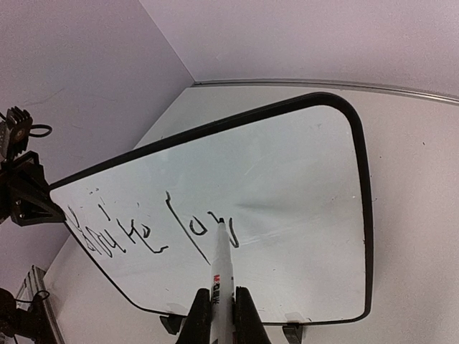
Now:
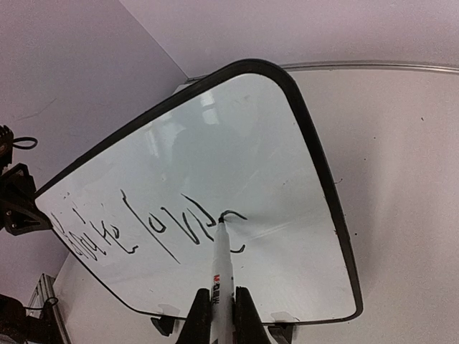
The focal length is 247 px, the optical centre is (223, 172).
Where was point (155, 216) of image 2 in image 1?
[199, 219]
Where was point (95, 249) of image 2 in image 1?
[113, 246]
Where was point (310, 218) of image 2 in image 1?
[346, 227]
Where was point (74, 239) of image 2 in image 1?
[89, 235]
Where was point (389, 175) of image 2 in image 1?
[392, 193]
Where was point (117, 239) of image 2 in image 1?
[145, 238]
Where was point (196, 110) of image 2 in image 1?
[272, 128]
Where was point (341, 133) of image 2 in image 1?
hidden
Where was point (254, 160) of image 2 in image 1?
[312, 176]
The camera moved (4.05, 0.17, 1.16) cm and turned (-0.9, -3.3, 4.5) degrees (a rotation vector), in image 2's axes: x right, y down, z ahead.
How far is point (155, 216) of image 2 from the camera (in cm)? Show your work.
Match in image 1: (199, 219)
Lens distortion: small
With the camera's turn undone = (199, 219) rotated by (0.9, 3.3, -4.5) degrees = (217, 216)
Shift in x = 217 - 155 = 62 px
Pixels from centre = 217 - 223 = -6 px
Depth = (focal length * move right - pixels from centre * move ahead) / shift = (247 * 4.05 - (-6) * 1.16) / 62 = (1000.35 - (-6.96)) / 62 = 1007.31 / 62 = 16.2 cm
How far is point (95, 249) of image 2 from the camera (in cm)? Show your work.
Match in image 1: (113, 246)
Lens distortion: too large to triangulate
Estimated depth ~ 22.7 cm
